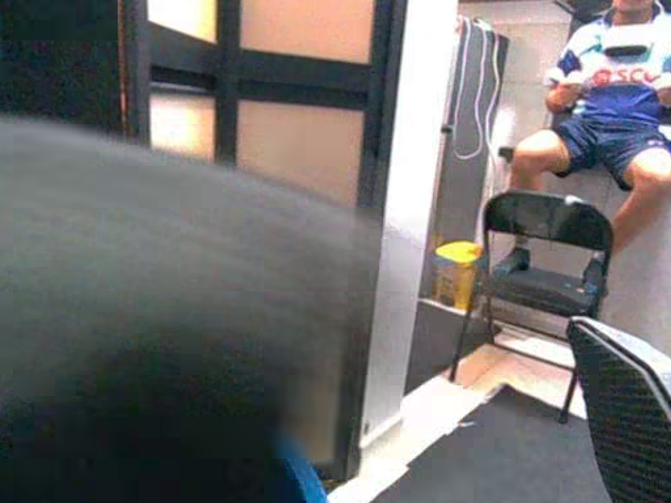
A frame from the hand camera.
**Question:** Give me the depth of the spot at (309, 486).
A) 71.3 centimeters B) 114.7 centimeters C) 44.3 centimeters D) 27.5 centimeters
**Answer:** D)

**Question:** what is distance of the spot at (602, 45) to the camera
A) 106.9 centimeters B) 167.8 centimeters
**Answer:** B)

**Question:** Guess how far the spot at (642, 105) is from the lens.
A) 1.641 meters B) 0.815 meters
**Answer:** A)

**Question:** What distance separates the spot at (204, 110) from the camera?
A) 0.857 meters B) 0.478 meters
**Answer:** A)

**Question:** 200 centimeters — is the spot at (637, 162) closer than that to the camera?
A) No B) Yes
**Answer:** B)

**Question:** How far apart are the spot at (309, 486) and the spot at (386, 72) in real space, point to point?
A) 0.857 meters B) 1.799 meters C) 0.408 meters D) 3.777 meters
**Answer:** A)

